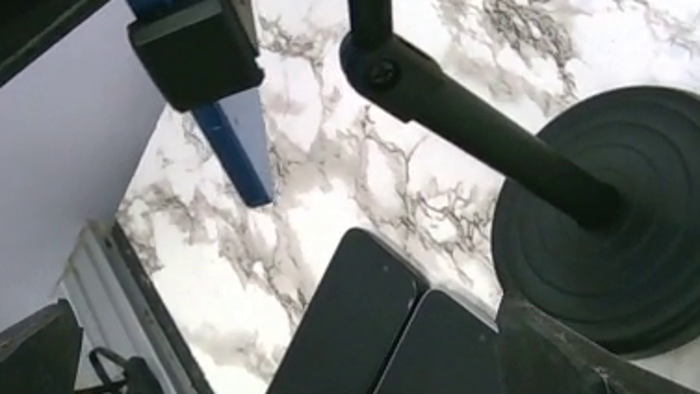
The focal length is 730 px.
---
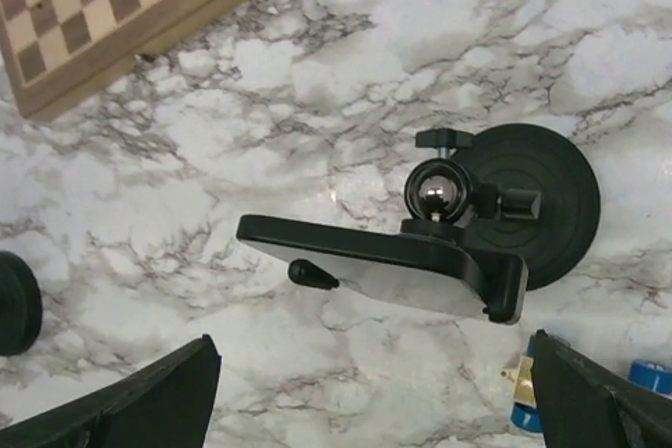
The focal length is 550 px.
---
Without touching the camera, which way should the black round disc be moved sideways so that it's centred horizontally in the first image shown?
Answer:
Left
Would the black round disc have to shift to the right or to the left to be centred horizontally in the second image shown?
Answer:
Left
